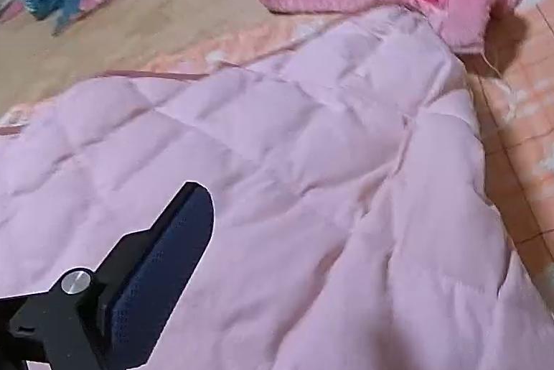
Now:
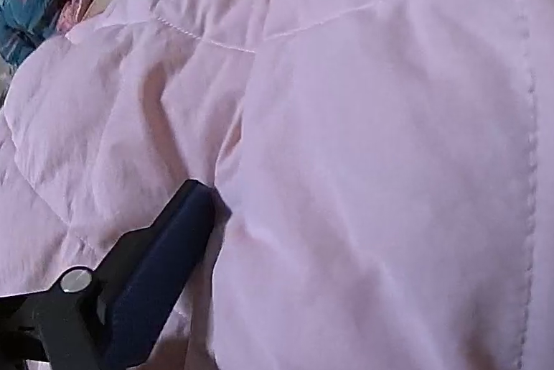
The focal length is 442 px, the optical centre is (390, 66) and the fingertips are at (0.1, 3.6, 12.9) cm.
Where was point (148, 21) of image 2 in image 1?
[256, 161]
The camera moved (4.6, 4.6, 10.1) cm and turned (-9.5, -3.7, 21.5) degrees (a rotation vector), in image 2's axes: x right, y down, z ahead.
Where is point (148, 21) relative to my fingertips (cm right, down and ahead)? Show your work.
Same point in image 1: (256, 161)
Lens distortion: too large to triangulate
Depth ≈ 13.4 cm
Right of the camera ≈ -8.2 cm
Down from the camera ≈ -1.6 cm
Offset = (right, down, depth) − fingertips = (-8.2, -1.6, 13.4) − (0.1, 3.6, 12.9) = (-8.3, -5.2, 0.5) cm
Between the fingers? no
